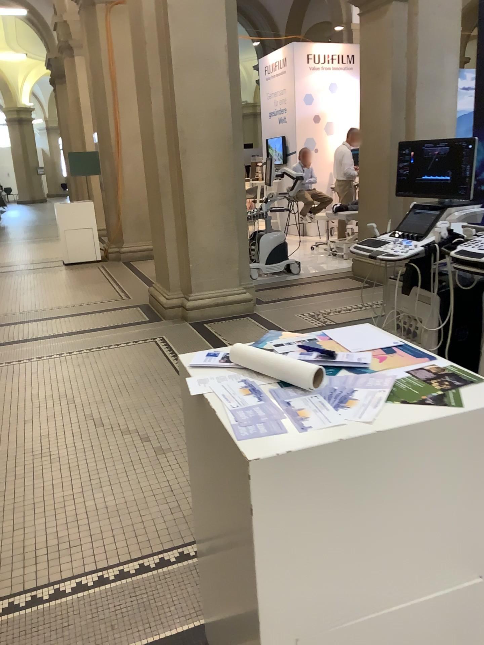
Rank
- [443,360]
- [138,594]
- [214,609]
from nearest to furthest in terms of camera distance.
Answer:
[443,360] < [214,609] < [138,594]

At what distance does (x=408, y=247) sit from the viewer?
10.5 ft

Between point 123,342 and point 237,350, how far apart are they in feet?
11.8

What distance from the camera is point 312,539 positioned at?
3.34 feet

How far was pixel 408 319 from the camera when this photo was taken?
137 inches

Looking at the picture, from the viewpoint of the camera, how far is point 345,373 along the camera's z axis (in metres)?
1.27

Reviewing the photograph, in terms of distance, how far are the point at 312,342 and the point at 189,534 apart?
123 cm

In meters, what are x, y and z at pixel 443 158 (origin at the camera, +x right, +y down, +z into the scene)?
(1.18, -0.95, 3.17)

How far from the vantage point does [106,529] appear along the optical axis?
2.33 metres

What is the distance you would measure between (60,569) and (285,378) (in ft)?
4.80

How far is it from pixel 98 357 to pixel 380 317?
228 centimetres

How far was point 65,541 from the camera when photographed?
7.41 feet

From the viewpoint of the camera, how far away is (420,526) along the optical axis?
110 cm

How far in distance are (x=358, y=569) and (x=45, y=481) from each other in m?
2.07

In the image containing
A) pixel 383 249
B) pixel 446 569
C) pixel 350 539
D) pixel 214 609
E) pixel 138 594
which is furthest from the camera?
pixel 383 249

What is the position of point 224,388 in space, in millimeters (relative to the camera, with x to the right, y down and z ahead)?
(-43, 156, 1245)

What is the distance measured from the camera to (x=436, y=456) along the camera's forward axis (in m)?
1.07

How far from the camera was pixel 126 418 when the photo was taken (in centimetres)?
336

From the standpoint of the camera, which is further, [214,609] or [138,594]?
[138,594]

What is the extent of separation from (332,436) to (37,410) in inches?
117

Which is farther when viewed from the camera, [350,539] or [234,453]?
[350,539]

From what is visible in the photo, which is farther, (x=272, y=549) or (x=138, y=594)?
(x=138, y=594)

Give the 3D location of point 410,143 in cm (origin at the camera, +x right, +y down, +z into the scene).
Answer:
(105, -111, 336)
